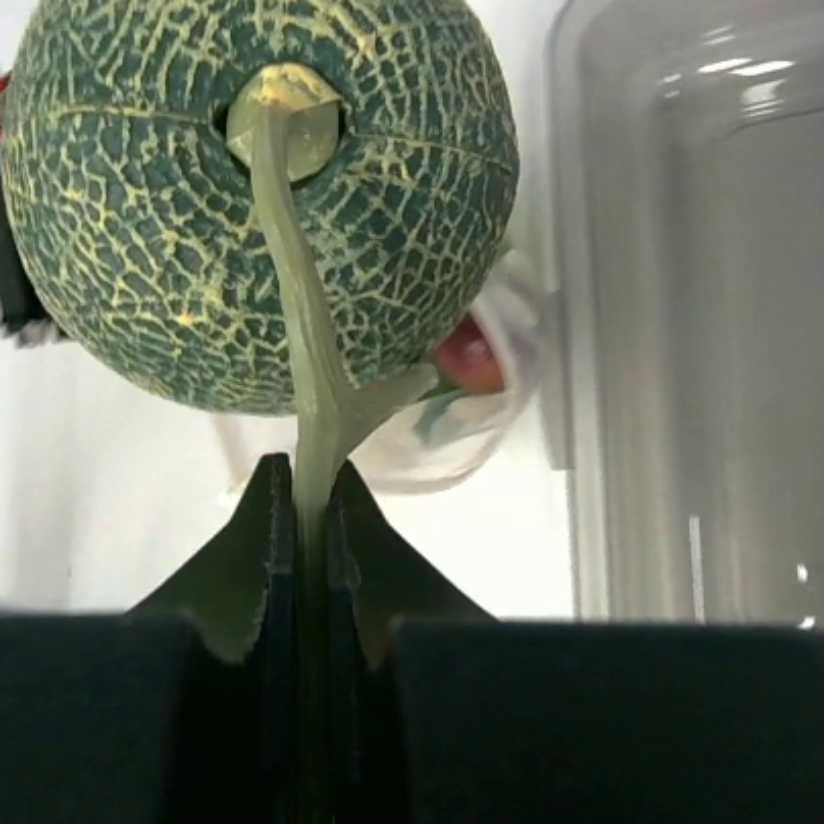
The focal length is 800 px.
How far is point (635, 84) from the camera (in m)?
0.466
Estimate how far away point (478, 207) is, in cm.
18.7
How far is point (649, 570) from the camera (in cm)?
45.5
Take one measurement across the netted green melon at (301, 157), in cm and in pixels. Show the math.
Physical size ≈ 12.0 cm
Edges: (3, 157), (517, 157)
Size in pixels = 517 − 3 = 514 px
